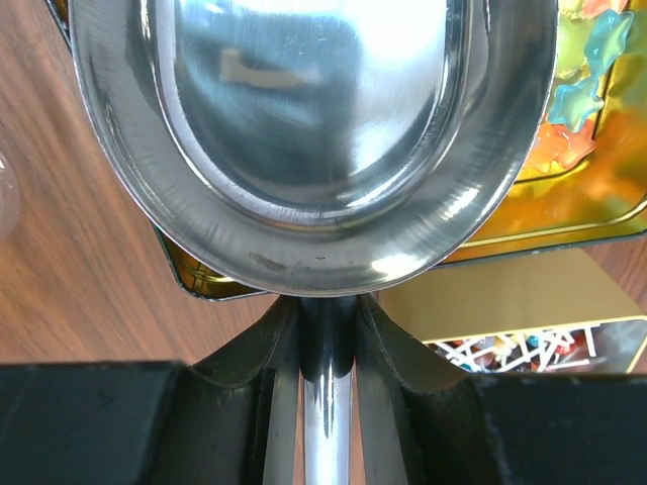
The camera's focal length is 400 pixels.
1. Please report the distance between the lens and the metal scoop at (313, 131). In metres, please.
0.128 m from the camera.
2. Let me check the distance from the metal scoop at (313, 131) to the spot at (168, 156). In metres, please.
Just about 0.045 m.
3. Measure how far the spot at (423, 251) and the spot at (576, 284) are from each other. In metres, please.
Looks like 0.111 m.
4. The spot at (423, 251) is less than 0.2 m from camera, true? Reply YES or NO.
YES.
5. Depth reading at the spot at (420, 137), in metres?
Roughly 0.130 m.
